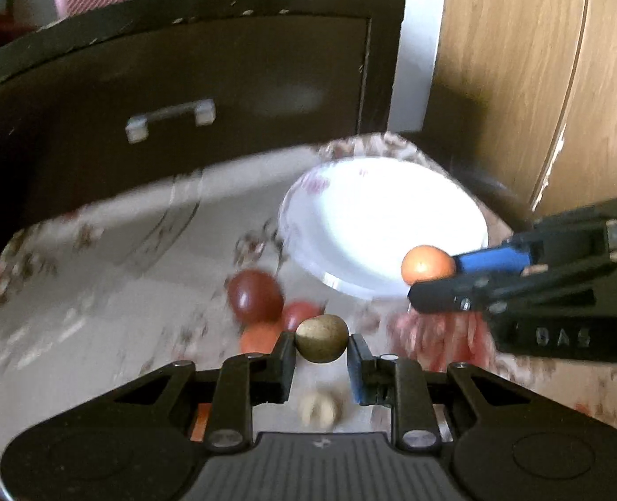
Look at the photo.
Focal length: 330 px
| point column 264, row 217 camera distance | 30.7 centimetres. |
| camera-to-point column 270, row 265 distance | 26.6 centimetres. |
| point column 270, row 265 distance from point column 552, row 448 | 23.9 centimetres. |
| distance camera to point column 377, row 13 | 28.9 centimetres. |
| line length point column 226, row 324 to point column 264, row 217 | 11.8 centimetres. |
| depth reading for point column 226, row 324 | 22.6 centimetres. |
